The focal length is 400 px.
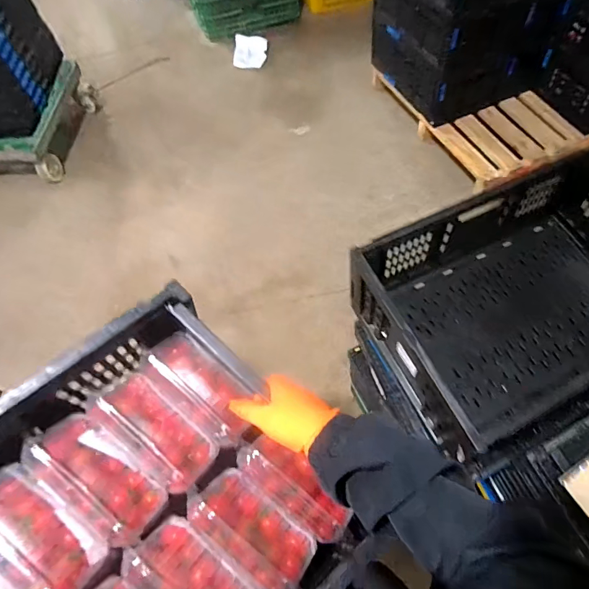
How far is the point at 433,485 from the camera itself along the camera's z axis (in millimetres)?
345

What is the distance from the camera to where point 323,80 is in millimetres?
2315

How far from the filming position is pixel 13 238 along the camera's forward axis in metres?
1.962

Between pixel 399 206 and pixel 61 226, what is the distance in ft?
4.878

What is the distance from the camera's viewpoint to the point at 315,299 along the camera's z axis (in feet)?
5.314

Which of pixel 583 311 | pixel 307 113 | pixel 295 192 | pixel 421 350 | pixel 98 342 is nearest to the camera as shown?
pixel 98 342

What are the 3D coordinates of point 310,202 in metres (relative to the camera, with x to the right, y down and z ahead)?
(0.100, -0.428, 1.950)

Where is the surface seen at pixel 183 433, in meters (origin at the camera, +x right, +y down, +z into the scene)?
(-0.133, 0.177, 0.532)

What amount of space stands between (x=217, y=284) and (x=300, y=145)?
0.911 metres

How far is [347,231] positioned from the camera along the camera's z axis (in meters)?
1.767

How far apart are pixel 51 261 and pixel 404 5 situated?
6.189ft

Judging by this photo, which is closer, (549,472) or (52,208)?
(549,472)

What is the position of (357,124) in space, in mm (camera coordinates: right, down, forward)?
(354, -884, 2153)

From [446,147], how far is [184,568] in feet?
6.530

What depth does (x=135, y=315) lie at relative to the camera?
0.496 metres

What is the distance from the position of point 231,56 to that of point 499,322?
2312 millimetres

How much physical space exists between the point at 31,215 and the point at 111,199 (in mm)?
313

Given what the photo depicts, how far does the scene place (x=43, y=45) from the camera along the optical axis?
6.785 ft

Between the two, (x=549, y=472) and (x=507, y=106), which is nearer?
(x=549, y=472)

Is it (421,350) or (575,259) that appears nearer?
(421,350)

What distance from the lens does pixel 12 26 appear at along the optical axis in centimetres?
191.3

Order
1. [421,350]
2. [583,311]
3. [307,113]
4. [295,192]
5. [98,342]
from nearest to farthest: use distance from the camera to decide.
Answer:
[98,342], [421,350], [583,311], [295,192], [307,113]

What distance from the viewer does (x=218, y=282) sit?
170.8 centimetres
